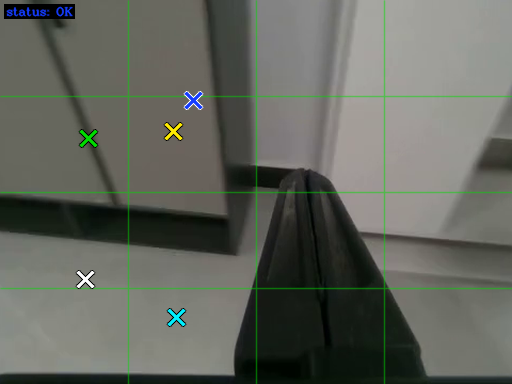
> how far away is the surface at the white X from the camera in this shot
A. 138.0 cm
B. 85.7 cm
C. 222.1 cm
B. 85.7 cm
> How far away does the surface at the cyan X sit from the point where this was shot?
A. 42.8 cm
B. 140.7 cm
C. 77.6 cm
C. 77.6 cm
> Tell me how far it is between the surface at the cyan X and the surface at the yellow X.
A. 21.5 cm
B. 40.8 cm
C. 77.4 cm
B. 40.8 cm
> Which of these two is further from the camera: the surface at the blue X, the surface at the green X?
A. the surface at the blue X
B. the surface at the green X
B. the surface at the green X
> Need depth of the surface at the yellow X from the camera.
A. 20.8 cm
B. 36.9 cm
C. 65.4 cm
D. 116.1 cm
C. 65.4 cm
